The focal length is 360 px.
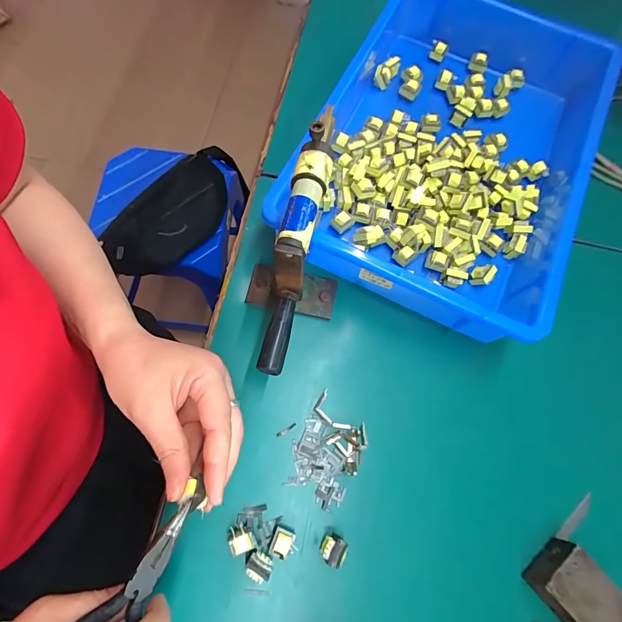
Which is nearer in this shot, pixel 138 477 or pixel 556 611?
pixel 556 611

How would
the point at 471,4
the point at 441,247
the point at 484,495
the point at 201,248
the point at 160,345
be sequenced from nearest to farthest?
the point at 160,345 < the point at 484,495 < the point at 441,247 < the point at 471,4 < the point at 201,248

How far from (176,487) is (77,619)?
0.267 feet

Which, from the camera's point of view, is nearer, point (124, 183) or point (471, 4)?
point (471, 4)

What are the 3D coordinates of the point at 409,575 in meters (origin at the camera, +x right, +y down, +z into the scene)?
(0.076, 0.209, 0.281)

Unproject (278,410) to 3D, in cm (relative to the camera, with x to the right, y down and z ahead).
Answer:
(-2.9, 8.5, 30.4)

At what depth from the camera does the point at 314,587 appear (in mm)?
265

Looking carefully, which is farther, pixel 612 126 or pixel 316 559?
pixel 612 126

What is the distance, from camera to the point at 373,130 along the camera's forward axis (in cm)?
40.8

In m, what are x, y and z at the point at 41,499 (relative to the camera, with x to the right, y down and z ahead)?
(-0.201, 0.140, 0.247)

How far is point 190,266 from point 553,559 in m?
0.63

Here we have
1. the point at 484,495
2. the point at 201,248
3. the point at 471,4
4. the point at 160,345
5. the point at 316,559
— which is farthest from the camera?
the point at 201,248

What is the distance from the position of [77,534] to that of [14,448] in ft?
0.60

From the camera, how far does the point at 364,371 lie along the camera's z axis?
32.6cm

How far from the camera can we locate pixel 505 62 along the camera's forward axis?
1.574 ft

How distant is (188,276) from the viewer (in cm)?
68.9

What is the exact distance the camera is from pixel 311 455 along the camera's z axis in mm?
295

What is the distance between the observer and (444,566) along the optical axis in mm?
290

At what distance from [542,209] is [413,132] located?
152 millimetres

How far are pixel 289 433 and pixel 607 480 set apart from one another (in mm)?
276

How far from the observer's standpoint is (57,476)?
272 millimetres

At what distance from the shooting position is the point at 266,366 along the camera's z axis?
0.24 metres

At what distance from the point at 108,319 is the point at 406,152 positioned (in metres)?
0.33
